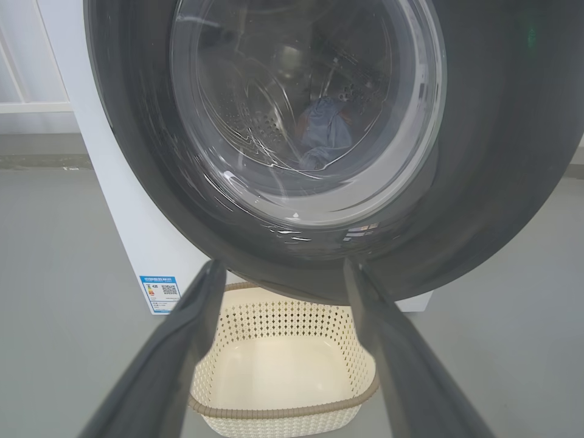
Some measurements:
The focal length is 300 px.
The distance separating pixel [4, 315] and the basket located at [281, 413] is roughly 25 in.
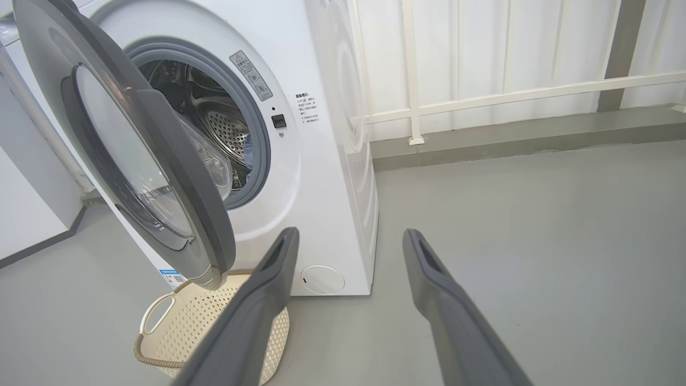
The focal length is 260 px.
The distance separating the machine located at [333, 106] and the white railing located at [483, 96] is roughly 38 in.
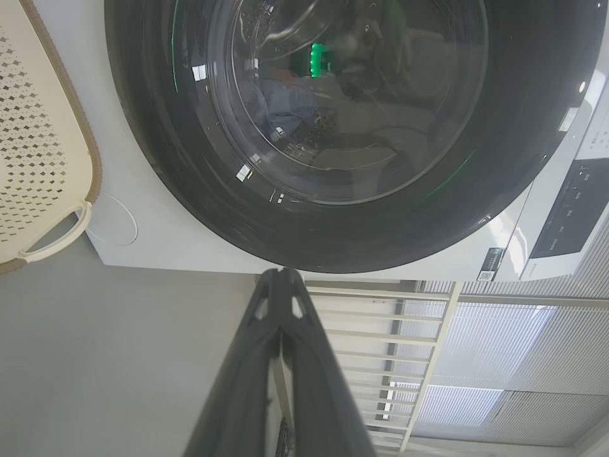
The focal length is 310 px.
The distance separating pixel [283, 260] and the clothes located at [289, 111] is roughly 8 in.
